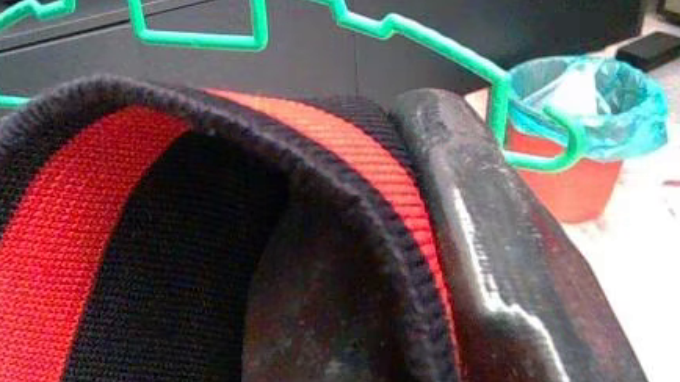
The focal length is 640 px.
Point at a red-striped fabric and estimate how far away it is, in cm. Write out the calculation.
Location: (24, 315)
Edge pixels: (1, 239), (93, 283)
Apparent span = √((93 - 1)² + (283 - 239)²) = 102 px
Real span ≈ 1.3 cm
Distance = focal length · real span / apparent span = 640 · 1.3 / 102 = 8.2 cm
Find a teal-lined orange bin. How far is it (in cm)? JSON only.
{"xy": [614, 122], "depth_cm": 105.0}
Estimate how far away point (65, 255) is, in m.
0.078
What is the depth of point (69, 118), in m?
0.067
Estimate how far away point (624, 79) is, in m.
1.171
